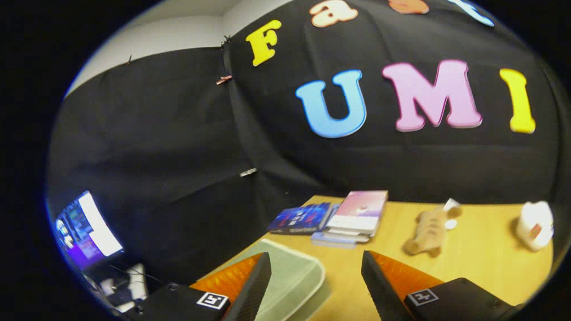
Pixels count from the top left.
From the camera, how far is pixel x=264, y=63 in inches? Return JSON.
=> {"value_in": 37.9}
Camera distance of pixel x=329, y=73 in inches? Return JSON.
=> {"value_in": 28.9}
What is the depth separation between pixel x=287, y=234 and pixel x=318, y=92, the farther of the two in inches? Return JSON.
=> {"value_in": 4.3}
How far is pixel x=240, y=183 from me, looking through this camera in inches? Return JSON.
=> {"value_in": 46.3}
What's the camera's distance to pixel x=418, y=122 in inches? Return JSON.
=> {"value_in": 21.9}
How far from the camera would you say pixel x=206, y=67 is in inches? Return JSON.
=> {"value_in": 44.7}
